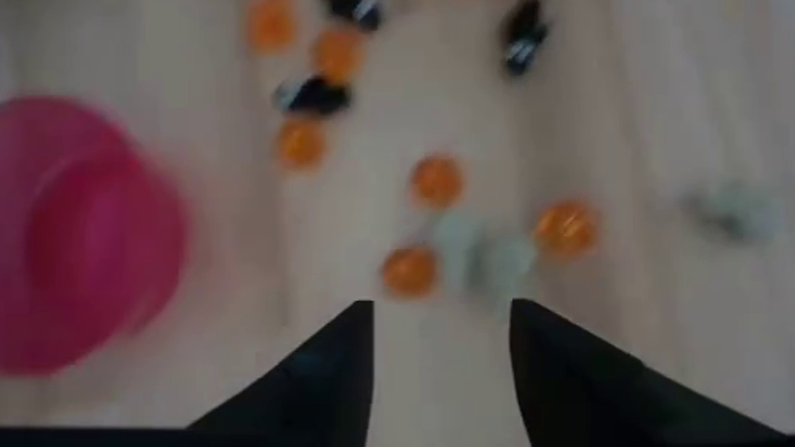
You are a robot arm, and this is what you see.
Q: Is the orange Halloween decoration near (x=567, y=224) further left than the gripper is? True or false?
A: False
Q: Is the pink bowl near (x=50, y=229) positioned to the left or right of the gripper in this frame?
A: I'm going with left.
Q: how far forward along the gripper's axis is the pink bowl relative to the finger tips
A: Approx. 15.0 centimetres.
